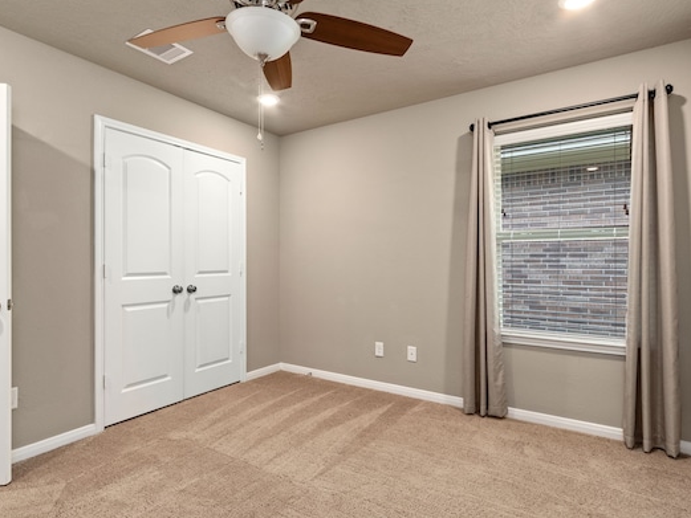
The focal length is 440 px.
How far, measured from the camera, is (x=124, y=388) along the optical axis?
10.2 feet

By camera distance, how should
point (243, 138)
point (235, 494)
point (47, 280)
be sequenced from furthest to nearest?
point (243, 138)
point (47, 280)
point (235, 494)

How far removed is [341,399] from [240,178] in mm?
2224

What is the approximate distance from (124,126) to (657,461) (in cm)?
404

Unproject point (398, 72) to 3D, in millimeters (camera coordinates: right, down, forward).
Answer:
(373, -1331, 3107)

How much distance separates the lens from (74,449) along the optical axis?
8.66ft

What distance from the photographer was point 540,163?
3260 mm

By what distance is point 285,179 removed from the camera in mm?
4586

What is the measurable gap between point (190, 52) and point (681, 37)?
9.91 ft

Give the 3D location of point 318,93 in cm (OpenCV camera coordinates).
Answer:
(-22, -132, 345)

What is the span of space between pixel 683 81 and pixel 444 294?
207 cm

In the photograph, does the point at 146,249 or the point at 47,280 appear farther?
the point at 146,249

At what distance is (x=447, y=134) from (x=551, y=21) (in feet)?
3.94

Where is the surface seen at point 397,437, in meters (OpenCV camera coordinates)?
(0.34, 1.19, 2.94)

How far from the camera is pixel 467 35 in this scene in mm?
2626

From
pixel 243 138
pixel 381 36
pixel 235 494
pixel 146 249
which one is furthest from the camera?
pixel 243 138

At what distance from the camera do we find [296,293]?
4.52 m

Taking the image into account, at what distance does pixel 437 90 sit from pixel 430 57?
1.94 ft

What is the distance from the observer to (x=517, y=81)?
330cm

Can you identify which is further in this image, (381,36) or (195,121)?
(195,121)

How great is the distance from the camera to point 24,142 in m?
2.51

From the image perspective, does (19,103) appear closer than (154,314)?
Yes

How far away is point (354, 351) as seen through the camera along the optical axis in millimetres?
4145
